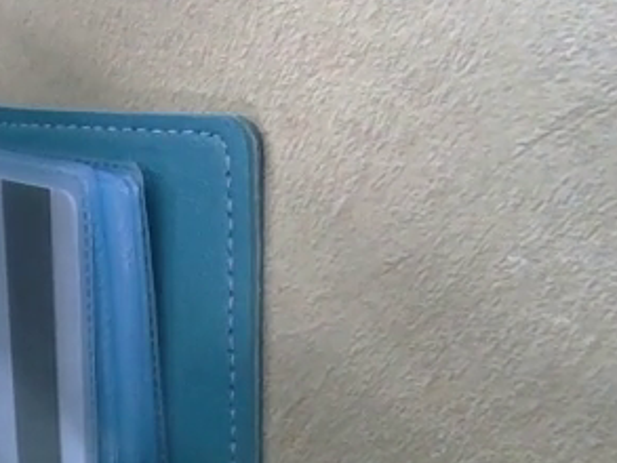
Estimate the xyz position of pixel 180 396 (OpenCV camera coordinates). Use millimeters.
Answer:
(-21, 27, 145)

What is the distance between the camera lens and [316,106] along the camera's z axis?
12.4 cm

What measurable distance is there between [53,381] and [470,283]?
0.239ft

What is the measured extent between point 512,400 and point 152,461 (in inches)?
2.41

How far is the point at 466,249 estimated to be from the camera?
11.4cm

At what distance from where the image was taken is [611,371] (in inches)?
4.15

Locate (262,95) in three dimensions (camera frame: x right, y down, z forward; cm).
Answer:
(-0.7, -1.9, 13.0)

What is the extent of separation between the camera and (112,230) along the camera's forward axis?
5.49 inches

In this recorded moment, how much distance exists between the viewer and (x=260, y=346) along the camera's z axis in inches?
5.38

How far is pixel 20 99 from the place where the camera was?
16.4cm

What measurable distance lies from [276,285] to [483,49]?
44 mm

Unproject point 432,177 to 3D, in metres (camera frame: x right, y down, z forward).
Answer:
(0.014, -0.006, 0.115)

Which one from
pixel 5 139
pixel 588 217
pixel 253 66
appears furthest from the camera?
pixel 5 139

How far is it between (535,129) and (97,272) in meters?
0.069

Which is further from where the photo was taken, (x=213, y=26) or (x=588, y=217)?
(x=213, y=26)

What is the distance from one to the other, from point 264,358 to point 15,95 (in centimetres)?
7.1

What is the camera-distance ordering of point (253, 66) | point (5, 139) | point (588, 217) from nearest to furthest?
point (588, 217)
point (253, 66)
point (5, 139)

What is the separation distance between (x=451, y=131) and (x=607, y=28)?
0.020 m

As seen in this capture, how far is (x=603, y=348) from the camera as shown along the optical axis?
10.6 centimetres

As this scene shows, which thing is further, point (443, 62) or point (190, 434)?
point (190, 434)

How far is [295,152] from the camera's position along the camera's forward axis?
0.417 feet

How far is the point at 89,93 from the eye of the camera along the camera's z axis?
0.498ft

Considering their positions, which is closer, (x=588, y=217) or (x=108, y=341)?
(x=588, y=217)
